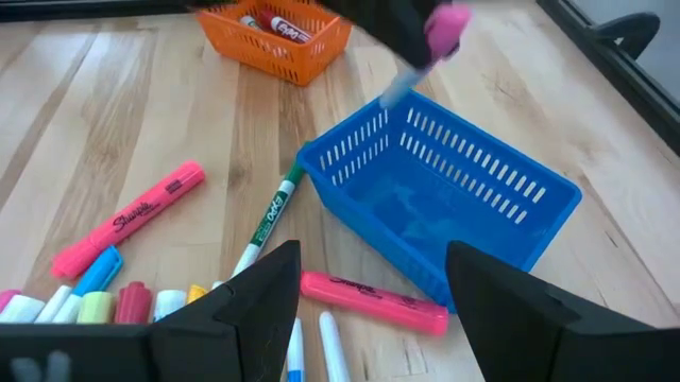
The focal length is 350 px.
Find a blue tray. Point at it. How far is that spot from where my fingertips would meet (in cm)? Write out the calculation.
Where the fingertips would meet: pixel (374, 252), depth ≈ 10.9 cm
Blue tray: pixel (426, 185), depth ≈ 28.4 cm
Forward = object depth - fingertip depth = 28.4 - 10.9 = 17.5 cm
Right of the fingertips ≈ 6.0 cm
Down from the fingertips ≈ -2.5 cm
Distance = √(forward² + right² + down²) = √(17.5² + 6.0² + (-2.5)²) = 18.7 cm
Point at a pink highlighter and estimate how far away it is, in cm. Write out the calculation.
Location: (400, 309)
Edge pixels: (371, 315), (377, 290)
Apparent size = √((377 - 371)² + (315 - 290)²) = 26 px
Actual size ≈ 1.6 cm
Depth = focal length · actual size / apparent size = 350 · 1.6 / 26 = 21.5 cm
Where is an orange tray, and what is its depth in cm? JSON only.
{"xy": [291, 59], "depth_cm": 33.8}
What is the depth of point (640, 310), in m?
0.228
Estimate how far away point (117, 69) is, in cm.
38.0
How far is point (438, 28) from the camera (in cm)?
15.0
